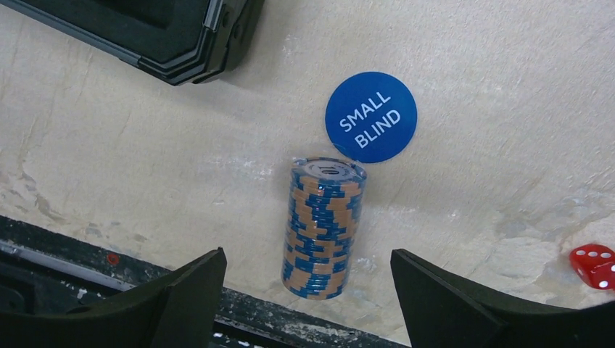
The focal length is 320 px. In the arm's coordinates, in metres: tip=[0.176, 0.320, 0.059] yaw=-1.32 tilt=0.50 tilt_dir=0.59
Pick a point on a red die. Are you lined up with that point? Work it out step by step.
Red die: at (592, 257)
Where the gripper would land: (312, 242)
Gap right in the image ≈ 0.150 m
Gap up in the image ≈ -0.014 m
Image right, in the arm's axes = (cos(yaw), sin(yaw)) = (cos(-1.32), sin(-1.32)) = (0.248, -0.969)
Image up, in the arm's axes = (-sin(yaw), cos(yaw)) = (0.969, 0.248)
Move = gap right · image right + gap up · image up = 0.150 · (0.248, -0.969) + (-0.014) · (0.969, 0.248) = (0.024, -0.149) m
Target = tip + move = (0.176, 0.320) + (0.024, -0.149) = (0.200, 0.171) m
Distance to move = √(0.024² + (-0.149)²) = 0.151 m
Lined up (within 0.02 m)? 0.151 ≥ 0.02, so no
